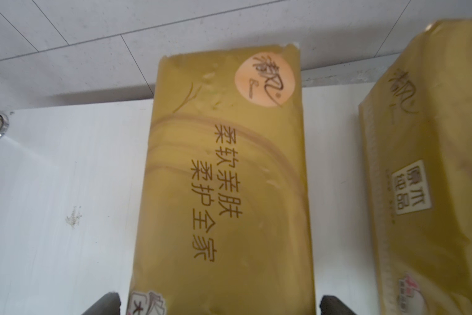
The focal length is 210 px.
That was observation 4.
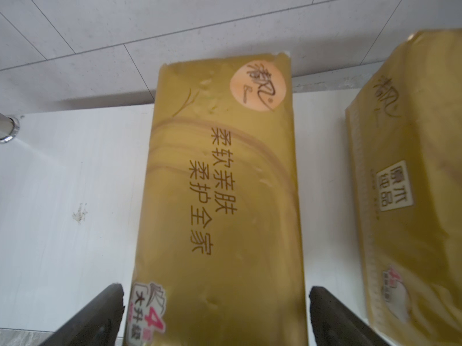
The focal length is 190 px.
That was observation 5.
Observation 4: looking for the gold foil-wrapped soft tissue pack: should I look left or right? right
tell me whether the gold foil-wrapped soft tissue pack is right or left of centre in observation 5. right
